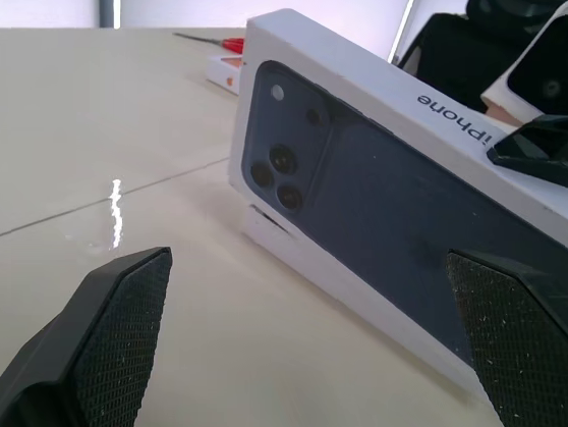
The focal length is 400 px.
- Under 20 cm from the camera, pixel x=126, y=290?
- Yes.
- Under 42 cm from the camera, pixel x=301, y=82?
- Yes.
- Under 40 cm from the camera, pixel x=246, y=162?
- Yes.
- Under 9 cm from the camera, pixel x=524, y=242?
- No.
